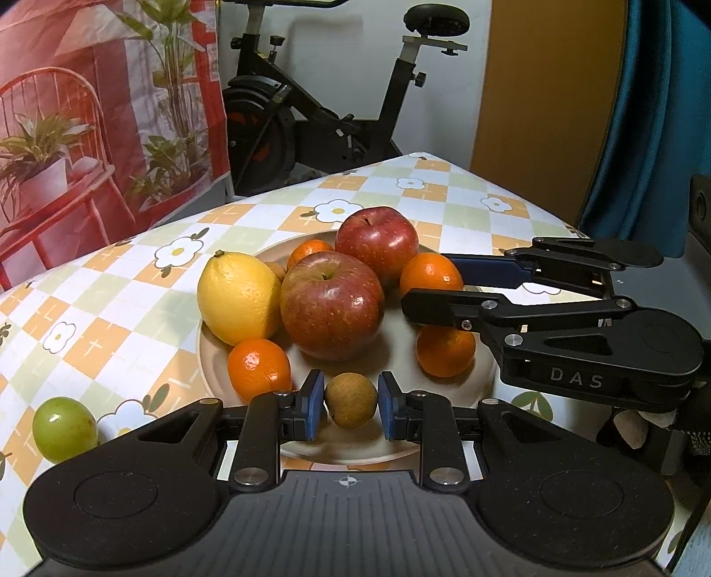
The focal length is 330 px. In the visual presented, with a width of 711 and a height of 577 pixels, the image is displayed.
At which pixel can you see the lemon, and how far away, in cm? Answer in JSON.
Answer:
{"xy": [238, 298], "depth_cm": 18.3}

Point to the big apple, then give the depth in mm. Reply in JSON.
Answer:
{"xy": [331, 304], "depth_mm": 173}

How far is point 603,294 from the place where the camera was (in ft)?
0.44

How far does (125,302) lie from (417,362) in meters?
0.26

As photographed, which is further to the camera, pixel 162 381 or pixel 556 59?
pixel 556 59

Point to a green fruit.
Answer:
[65, 428]

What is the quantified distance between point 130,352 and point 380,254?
202 mm

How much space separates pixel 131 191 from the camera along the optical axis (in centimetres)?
76.2

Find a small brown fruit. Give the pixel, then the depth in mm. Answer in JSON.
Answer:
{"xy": [351, 401], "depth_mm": 141}

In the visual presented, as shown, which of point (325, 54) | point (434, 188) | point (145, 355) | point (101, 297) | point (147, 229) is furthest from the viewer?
point (325, 54)

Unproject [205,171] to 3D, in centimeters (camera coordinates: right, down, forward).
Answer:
(-50.6, -45.5, 103.7)

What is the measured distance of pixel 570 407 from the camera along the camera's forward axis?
183 mm

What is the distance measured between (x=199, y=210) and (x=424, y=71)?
3.238 feet

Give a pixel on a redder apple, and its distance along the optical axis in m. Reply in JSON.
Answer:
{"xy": [377, 244], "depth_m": 0.213}

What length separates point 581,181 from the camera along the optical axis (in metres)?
0.61

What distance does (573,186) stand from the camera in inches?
24.81

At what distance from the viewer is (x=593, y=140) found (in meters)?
0.54

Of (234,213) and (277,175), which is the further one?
(277,175)

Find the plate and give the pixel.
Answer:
[462, 400]

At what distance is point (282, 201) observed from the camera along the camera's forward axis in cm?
38.3

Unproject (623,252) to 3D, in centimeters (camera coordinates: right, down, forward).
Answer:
(15.8, -2.8, 14.2)

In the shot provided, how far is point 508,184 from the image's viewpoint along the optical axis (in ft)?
2.32

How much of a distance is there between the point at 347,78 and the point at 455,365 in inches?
52.17
